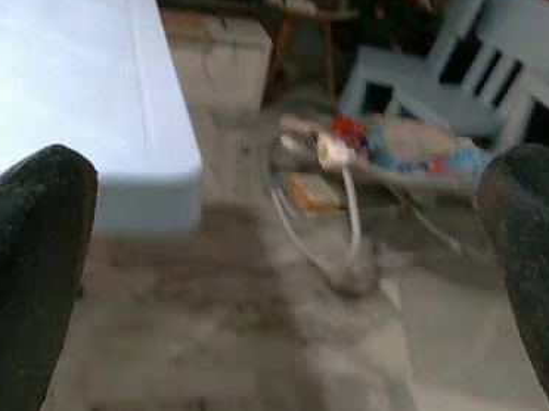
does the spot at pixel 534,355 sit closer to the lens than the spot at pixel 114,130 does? Yes.
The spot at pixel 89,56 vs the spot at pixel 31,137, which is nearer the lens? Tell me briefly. the spot at pixel 31,137
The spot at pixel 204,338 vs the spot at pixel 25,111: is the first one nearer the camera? No.
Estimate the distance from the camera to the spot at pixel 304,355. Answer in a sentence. The depth is 120.5 cm.
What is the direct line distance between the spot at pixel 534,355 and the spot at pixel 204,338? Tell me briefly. About 113.5 cm, straight-line.
